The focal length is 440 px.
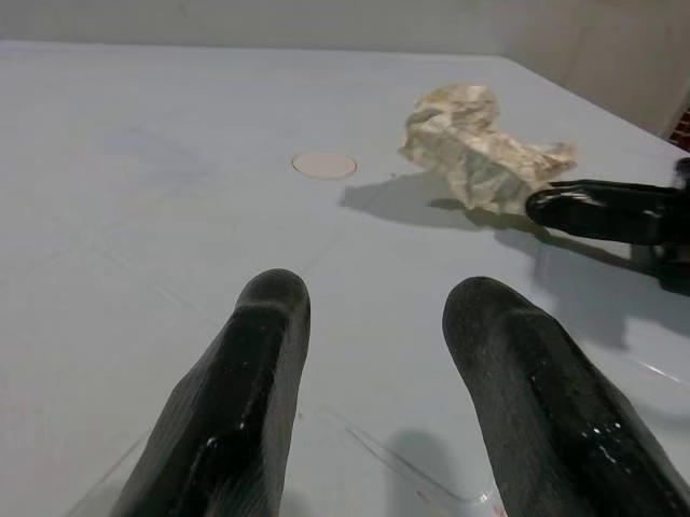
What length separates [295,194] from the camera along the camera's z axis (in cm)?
29.2

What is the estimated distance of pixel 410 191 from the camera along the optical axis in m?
0.309

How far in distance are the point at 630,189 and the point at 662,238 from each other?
0.104 feet

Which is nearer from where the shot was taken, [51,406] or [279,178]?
[51,406]

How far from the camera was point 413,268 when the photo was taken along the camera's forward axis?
0.777ft

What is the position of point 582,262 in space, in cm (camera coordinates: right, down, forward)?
(13.5, 0.4, 25.5)

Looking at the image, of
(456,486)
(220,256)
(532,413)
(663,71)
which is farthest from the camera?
(663,71)

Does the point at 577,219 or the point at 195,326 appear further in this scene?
the point at 577,219

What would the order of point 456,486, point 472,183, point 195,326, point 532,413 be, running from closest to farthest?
point 532,413
point 456,486
point 195,326
point 472,183

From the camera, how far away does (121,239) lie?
0.772ft

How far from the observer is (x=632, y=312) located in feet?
0.732

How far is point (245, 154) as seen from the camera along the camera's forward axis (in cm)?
33.7

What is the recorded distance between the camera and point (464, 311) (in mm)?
96

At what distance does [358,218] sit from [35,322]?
0.174m

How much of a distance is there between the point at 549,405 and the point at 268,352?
0.136 feet

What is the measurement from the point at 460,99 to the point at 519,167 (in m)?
0.057

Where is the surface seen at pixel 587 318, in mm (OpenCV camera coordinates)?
(117, 31, 217)

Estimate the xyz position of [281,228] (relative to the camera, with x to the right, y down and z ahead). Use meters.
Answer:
(-0.040, -0.016, 0.257)

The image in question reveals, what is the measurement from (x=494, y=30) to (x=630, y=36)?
0.865ft

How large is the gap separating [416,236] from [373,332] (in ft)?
0.290

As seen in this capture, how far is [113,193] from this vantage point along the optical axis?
0.274 meters

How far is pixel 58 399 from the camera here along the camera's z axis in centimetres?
15.5

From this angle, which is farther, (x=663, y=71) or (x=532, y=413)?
(x=663, y=71)
